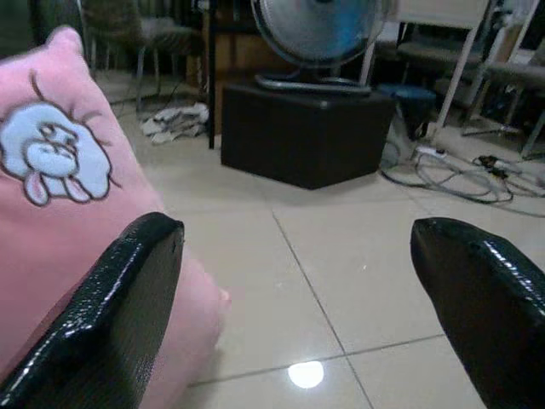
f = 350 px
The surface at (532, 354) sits 2.6 in from the camera.
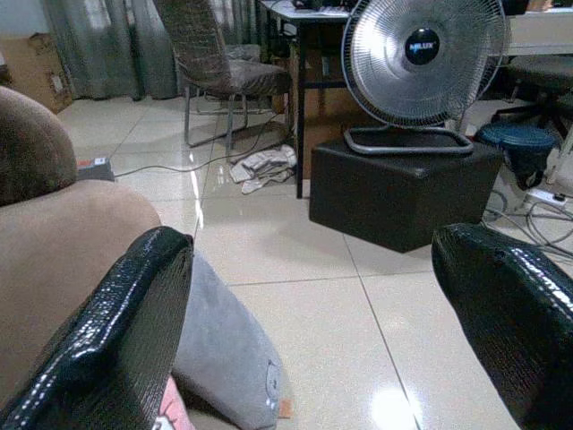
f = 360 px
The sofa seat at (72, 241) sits 25.4 in from the camera.
